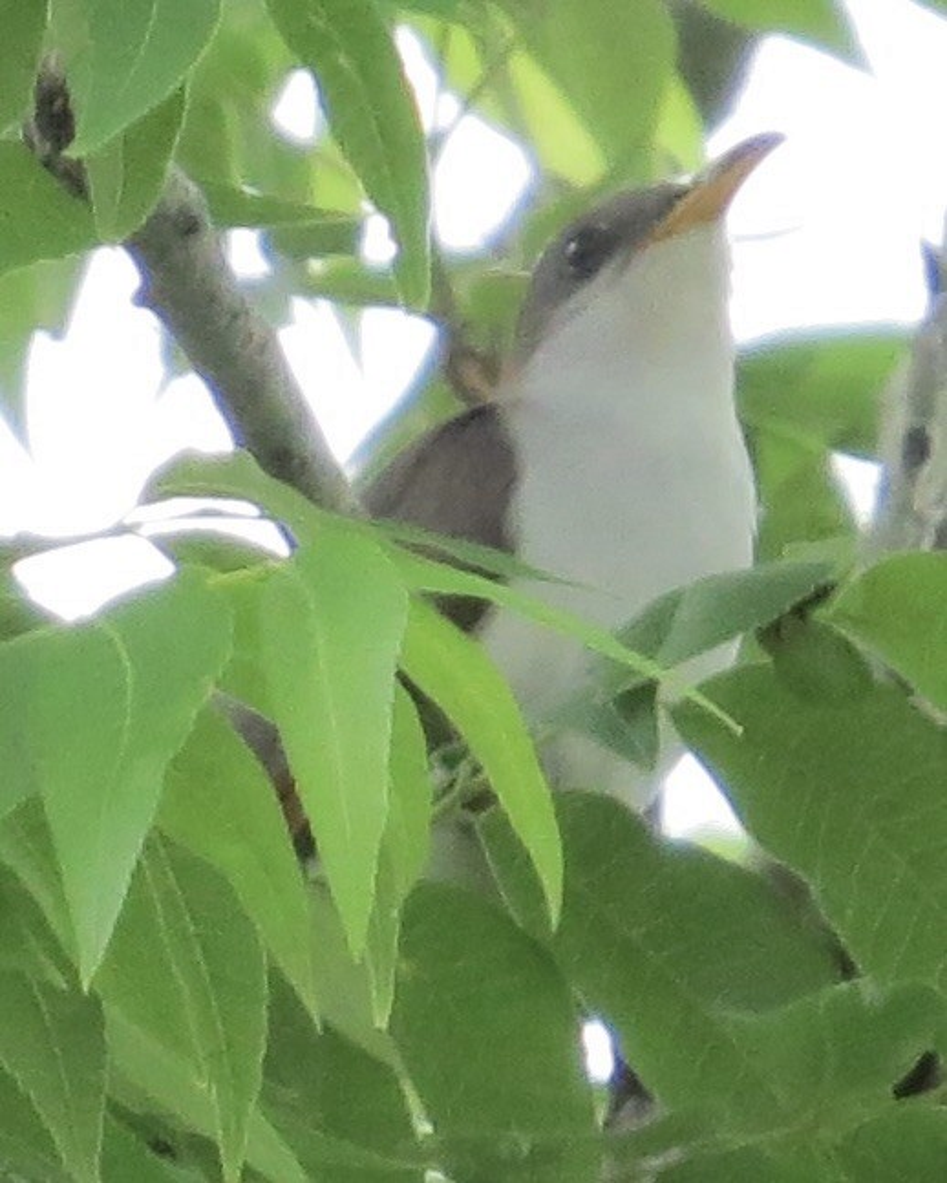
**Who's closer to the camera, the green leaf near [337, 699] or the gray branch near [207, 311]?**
The green leaf.

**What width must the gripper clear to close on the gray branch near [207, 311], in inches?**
About 0.6 inches.

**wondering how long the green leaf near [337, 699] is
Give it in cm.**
Estimated 5.6 centimetres.

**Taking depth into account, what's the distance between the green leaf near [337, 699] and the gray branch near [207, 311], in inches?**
The distance is about 7.4 inches.

